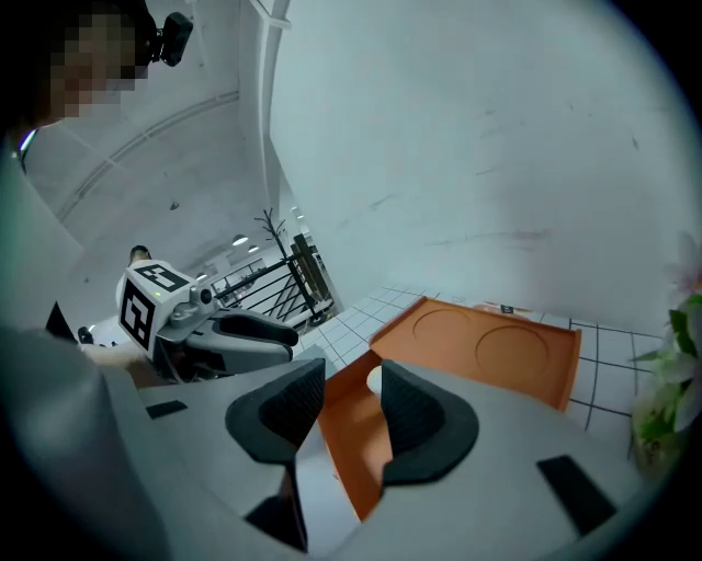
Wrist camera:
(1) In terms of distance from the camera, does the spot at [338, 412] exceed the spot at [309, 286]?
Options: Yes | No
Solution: No
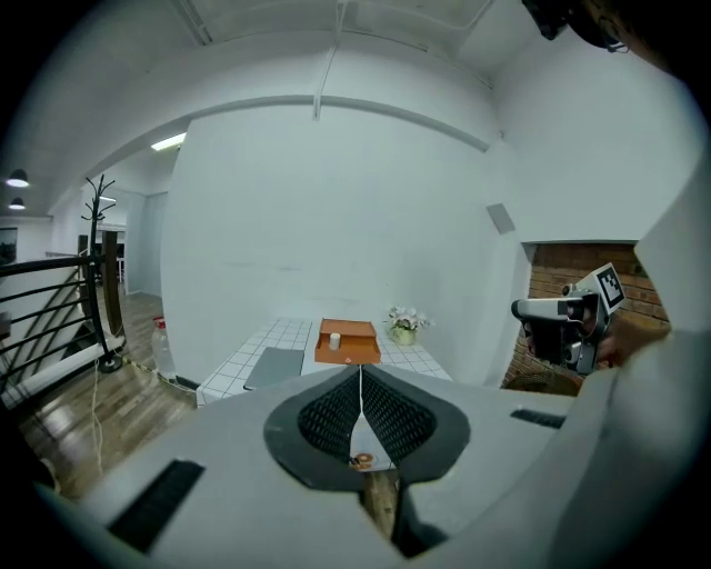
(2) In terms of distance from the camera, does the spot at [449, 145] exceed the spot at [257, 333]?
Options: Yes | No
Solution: Yes
